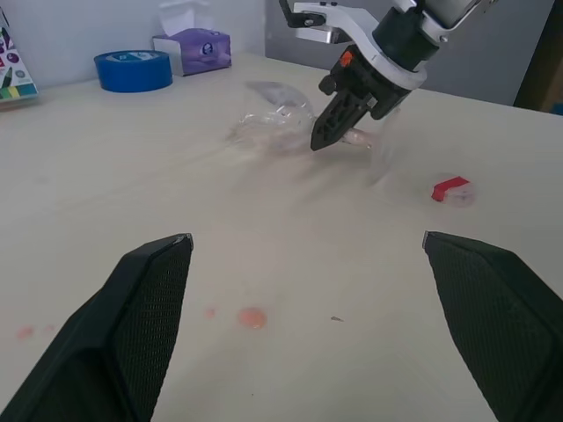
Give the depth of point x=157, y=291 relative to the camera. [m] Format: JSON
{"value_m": 0.076}
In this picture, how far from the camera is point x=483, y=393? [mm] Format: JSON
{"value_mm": 74}
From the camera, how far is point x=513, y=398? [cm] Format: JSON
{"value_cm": 6.5}
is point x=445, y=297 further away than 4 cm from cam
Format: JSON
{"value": true}
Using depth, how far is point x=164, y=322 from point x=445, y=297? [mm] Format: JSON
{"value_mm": 71}
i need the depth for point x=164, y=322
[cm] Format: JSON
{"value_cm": 7.9}
